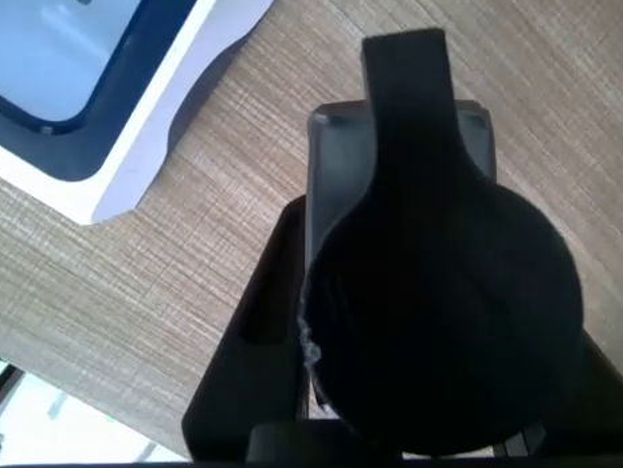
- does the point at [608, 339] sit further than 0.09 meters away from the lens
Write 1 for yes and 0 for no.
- 1
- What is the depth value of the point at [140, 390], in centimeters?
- roughly 20.2 centimeters
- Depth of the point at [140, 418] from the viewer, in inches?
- roughly 8.1 inches
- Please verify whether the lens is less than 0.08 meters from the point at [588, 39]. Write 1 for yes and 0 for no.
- 0
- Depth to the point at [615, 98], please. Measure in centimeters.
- roughly 17.6 centimeters
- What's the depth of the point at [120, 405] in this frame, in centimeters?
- roughly 20.4 centimeters
